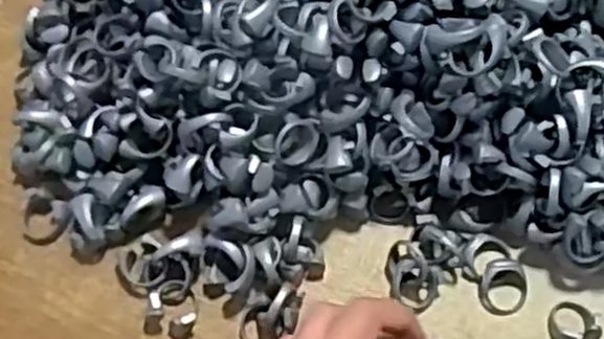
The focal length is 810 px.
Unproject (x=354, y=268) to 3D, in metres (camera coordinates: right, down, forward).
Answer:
(0.025, 0.048, 0.392)

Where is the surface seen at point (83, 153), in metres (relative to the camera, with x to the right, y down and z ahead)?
(-0.103, -0.008, 0.394)

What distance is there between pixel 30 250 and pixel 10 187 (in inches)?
1.39

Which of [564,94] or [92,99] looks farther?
[92,99]

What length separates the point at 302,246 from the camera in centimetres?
38.9

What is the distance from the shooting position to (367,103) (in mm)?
373

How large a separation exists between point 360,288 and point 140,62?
0.480ft

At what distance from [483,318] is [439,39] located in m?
0.132

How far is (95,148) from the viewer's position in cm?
39.3

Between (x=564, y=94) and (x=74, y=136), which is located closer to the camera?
(x=564, y=94)

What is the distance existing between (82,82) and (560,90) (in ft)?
0.729

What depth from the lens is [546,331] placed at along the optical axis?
0.376 m

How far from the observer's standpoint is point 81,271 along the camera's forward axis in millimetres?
394

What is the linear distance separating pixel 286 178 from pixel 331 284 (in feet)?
0.180

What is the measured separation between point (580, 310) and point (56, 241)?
0.252 metres

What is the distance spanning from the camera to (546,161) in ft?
1.180

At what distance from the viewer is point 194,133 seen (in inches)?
14.77

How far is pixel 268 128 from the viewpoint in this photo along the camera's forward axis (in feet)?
1.216

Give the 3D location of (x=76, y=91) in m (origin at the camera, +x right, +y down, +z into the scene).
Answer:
(-0.106, -0.037, 0.392)

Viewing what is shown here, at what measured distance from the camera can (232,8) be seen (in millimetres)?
369
